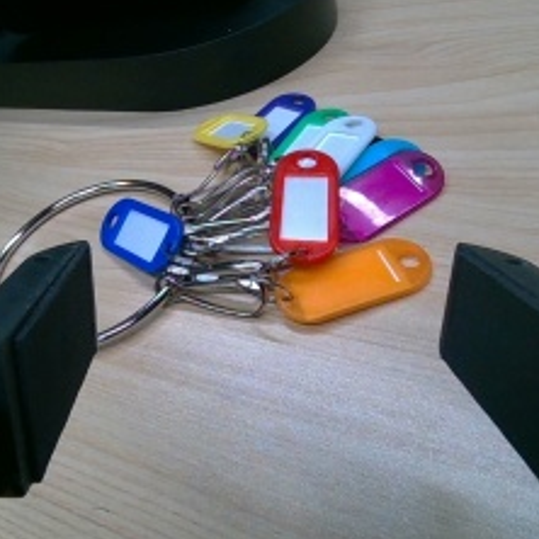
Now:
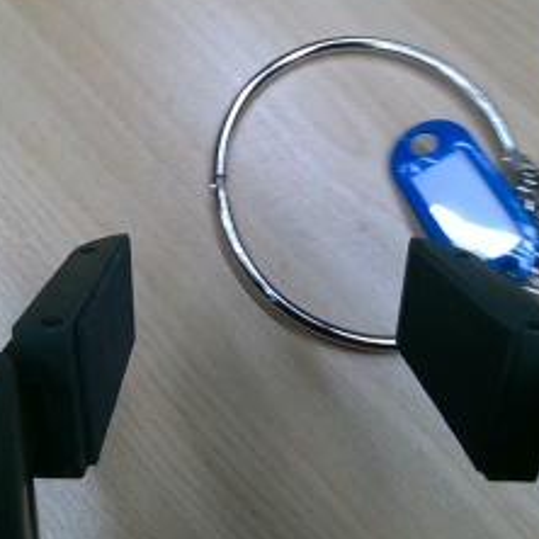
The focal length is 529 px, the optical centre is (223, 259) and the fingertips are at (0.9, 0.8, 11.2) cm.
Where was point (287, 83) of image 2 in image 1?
[34, 239]
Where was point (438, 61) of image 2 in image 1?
[117, 182]
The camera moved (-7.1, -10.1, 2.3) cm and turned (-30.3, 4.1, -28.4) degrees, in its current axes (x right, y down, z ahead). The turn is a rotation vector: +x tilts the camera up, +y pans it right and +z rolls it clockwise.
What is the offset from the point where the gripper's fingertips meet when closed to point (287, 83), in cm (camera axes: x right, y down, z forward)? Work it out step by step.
Same point in image 1: (34, 239)
Lens distortion: small
With the camera's turn undone = (34, 239) rotated by (30.3, -4.1, 28.4) degrees = (62, -206)
Shift in y = -206 − 83 = -289 px
Pixels from centre = -206 − 259 = -465 px
Depth = (focal length × move down − pixels from centre × move ahead) ÷ shift = (529 × (-10.1) − (-465) × 2.3) ÷ (-289) = (-5342.9 − (-1069.5)) ÷ (-289) = -4273.4 ÷ (-289) = 14.8 cm
Right of the camera = (x − centre x) × depth ÷ focal length = (287 − 223) × 14.8 ÷ 529 = 1.8 cm
Down from the camera = (y − centre y) × depth ÷ focal length = (83 − 259) × 14.8 ÷ 529 = -4.9 cm
From the fingertips = (right, down, depth) − fingertips = (1.8, -4.9, 14.8) − (0.9, 0.8, 11.2) = (0.9, -5.7, 3.6) cm
Would the fingertips close on that exact spot? no
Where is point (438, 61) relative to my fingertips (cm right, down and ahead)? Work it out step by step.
Same point in image 1: (117, 182)
Lens distortion: small
With the camera's turn undone = (117, 182) rotated by (30.3, -4.1, 28.4) degrees = (190, -227)
Shift in y = -227 − 61 = -288 px
Pixels from centre = -227 − 259 = -486 px
Depth = (focal length × move down − pixels from centre × move ahead) ÷ shift = (529 × (-10.1) − (-486) × 2.3) ÷ (-288) = (-5342.9 − (-1117.8)) ÷ (-288) = -4225.1 ÷ (-288) = 14.7 cm
Right of the camera = (x − centre x) × depth ÷ focal length = (438 − 223) × 14.7 ÷ 529 = 6.0 cm
Down from the camera = (y − centre y) × depth ÷ focal length = (61 − 259) × 14.7 ÷ 529 = -5.5 cm
From the fingertips = (right, down, depth) − fingertips = (6.0, -5.5, 14.7) − (0.9, 0.8, 11.2) = (5.1, -6.3, 3.5) cm
Would the fingertips close on that exact spot? no
